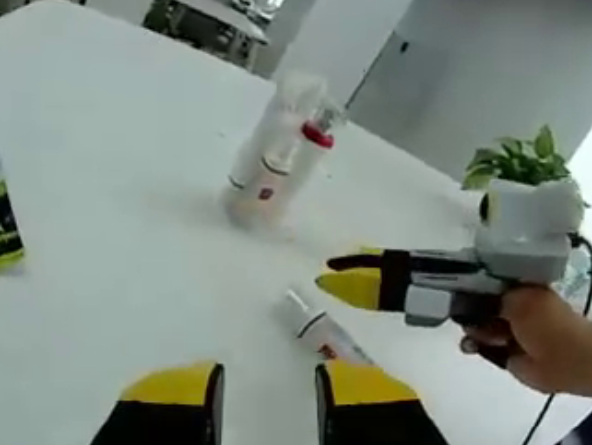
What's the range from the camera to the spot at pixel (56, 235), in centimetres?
roughly 28 cm
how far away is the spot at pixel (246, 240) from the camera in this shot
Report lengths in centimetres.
roughly 43 cm
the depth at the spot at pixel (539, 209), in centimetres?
roughly 23 cm
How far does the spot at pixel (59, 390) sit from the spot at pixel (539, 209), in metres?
roughly 0.33 m
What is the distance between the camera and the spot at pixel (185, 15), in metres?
roughly 2.88 m
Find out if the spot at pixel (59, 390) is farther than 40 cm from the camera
no
